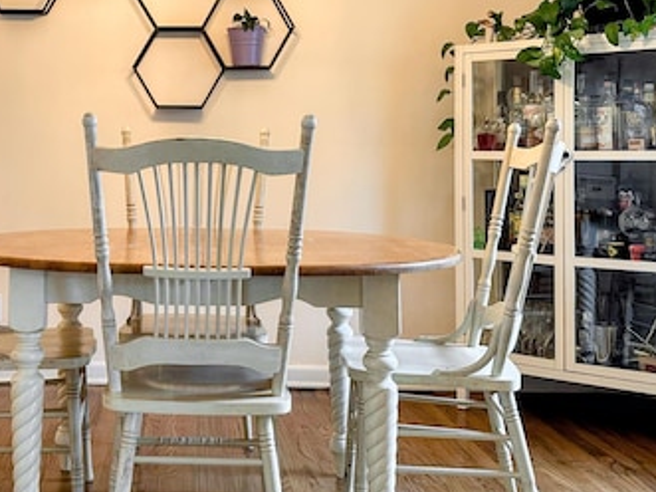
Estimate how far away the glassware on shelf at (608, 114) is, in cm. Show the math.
Edge pixels: (607, 78), (606, 149)
Real size ≈ 25.2 cm
Size in pixels = sqrt((607 - 606)^2 + (149 - 78)^2) = 71 px
Focal length ≈ 840 px
Distance from the camera = focal length * real size / size in pixels = 840 * 25.2 / 71 = 298.1 cm
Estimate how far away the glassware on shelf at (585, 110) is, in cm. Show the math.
Edge pixels: (583, 71), (585, 150)
Real size ≈ 28.1 cm
Size in pixels = sqrt((585 - 583)^2 + (150 - 71)^2) = 79 px
Distance from the camera = focal length * real size / size in pixels = 840 * 28.1 / 79 = 298.8 cm
